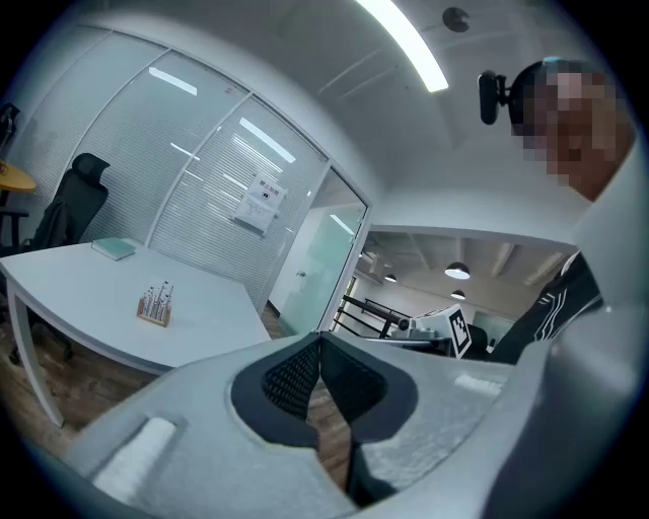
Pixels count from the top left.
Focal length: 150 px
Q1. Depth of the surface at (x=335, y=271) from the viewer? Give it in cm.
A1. Roughly 216.1 centimetres.

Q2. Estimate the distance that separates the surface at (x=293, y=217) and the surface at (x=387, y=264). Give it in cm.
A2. Roughly 509.7 centimetres.

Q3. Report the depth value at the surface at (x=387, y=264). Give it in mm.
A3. Roughly 5666 millimetres.

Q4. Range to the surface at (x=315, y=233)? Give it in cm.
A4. Roughly 265.5 centimetres.

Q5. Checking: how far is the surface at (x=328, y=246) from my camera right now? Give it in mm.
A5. Roughly 2387 millimetres.

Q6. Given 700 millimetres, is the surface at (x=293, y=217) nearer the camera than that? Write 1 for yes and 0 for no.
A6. 0

